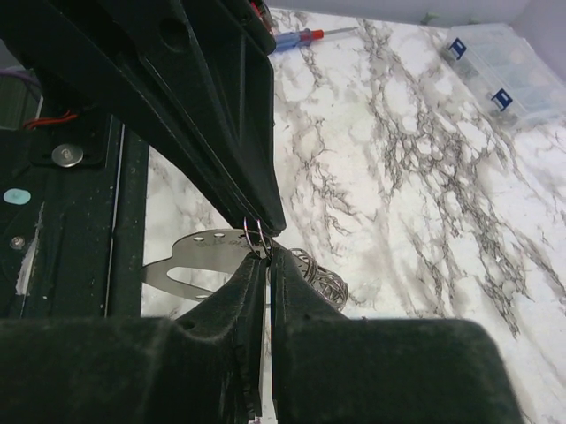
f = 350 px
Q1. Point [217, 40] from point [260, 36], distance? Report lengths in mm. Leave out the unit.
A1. 23

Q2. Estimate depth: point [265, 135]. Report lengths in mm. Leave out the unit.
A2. 152

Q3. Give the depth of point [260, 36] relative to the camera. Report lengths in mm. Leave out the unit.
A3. 149

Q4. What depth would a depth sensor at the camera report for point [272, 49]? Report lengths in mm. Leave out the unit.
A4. 159

